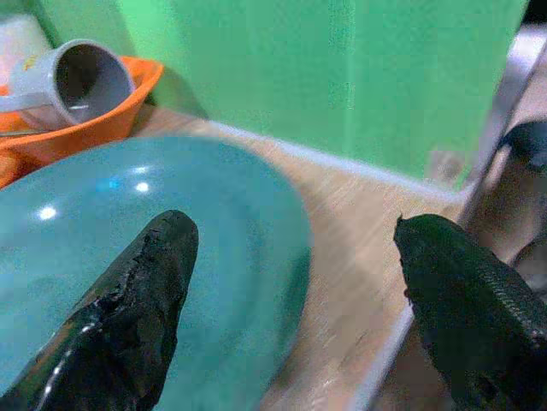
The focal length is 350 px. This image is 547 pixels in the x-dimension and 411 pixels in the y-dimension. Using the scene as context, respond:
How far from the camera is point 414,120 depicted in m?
0.197

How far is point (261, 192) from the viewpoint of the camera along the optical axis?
208 mm

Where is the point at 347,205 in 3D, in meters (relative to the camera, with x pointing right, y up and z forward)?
(0.047, -0.003, 0.221)

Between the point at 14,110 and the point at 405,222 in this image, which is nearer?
the point at 405,222

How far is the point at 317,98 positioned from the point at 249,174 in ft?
0.222

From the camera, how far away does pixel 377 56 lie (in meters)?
0.188

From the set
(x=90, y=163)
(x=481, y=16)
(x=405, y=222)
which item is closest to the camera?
(x=405, y=222)

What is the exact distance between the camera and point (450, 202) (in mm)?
210

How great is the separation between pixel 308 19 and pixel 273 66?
43 millimetres

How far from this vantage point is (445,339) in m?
0.077

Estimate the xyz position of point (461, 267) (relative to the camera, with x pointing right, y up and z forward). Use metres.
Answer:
(0.039, -0.014, 0.071)

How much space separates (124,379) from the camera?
61mm

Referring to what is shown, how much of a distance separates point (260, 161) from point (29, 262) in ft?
0.507

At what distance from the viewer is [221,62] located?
0.878ft

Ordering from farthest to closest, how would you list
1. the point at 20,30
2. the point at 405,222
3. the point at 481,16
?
the point at 20,30, the point at 481,16, the point at 405,222

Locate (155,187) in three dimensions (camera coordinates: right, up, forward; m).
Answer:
(-0.083, 0.010, 0.243)

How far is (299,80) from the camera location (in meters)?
0.229

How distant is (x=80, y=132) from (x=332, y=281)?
0.705 ft

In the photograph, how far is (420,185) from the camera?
22.0 cm

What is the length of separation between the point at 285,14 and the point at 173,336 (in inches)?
7.80

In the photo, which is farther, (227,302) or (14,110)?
(14,110)

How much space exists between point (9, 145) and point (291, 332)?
234 millimetres
